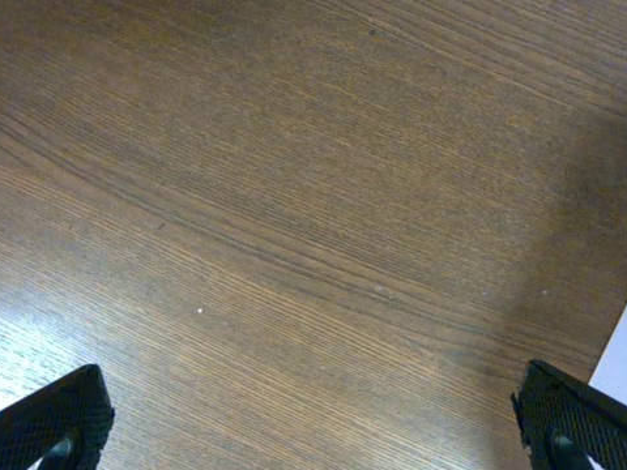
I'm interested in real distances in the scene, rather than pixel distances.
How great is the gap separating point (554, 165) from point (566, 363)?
12.1 cm

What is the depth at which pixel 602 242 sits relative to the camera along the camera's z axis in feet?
0.832

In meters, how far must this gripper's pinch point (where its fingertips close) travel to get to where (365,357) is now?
0.176

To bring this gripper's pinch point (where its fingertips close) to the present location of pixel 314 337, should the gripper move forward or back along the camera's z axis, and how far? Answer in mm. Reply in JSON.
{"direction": "forward", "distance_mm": 170}

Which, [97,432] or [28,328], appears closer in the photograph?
[97,432]

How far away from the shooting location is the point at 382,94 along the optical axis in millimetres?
268

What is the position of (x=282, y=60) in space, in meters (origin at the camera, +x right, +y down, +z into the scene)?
(-0.020, -0.113, 0.273)

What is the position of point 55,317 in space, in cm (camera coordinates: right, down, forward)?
(-17.0, 5.5, 27.9)

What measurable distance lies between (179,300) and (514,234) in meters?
0.214

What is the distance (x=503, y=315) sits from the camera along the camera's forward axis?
0.257 meters

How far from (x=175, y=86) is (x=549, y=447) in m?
0.276

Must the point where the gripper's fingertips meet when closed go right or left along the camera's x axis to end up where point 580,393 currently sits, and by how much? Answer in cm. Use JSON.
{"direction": "right", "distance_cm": 4.8}

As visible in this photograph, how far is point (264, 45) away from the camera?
27.5cm

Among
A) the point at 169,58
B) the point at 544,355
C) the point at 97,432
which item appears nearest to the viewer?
the point at 97,432

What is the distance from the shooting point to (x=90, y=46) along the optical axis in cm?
28.4

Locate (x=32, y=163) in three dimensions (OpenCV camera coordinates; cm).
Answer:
(-18.9, -4.8, 28.4)

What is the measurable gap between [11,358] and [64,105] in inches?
6.81

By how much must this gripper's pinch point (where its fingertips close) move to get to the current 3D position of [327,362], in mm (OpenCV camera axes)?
(9, 46, 169)

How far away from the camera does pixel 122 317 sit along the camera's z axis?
0.905 feet

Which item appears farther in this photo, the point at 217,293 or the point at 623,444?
the point at 217,293

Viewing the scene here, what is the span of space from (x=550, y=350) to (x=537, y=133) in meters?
0.133

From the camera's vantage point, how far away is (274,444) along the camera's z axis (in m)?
0.266

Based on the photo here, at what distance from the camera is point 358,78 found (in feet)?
0.883

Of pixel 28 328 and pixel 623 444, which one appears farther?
pixel 28 328

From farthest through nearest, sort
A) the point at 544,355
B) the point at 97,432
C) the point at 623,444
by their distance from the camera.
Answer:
1. the point at 544,355
2. the point at 97,432
3. the point at 623,444

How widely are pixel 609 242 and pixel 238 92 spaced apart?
249 mm

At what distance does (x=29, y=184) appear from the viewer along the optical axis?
283mm
